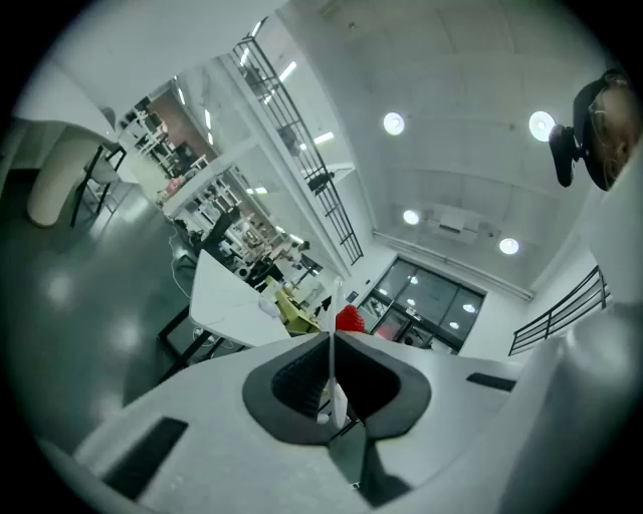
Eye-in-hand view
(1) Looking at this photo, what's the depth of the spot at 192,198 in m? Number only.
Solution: 2.50
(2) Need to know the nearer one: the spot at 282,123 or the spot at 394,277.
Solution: spot at 282,123
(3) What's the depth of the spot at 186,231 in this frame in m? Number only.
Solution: 2.68
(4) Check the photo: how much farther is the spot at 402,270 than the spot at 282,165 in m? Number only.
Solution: 2.46
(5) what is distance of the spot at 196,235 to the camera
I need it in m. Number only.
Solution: 2.48
